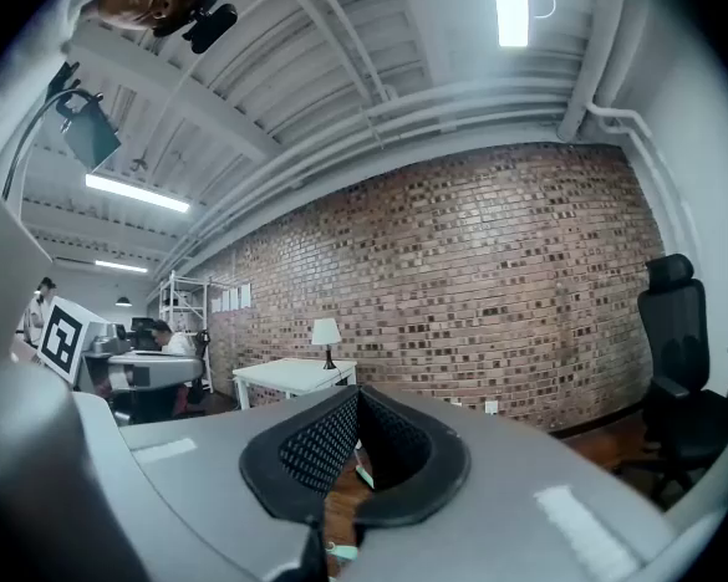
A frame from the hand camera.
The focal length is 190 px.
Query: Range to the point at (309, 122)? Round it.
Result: 1.45 metres.
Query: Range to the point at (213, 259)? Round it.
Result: 2.71 metres.
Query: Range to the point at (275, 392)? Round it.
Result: 1.81 metres.
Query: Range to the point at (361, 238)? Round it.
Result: 1.59 metres.
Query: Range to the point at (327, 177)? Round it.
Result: 1.80 metres.
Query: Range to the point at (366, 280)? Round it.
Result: 1.53 metres.
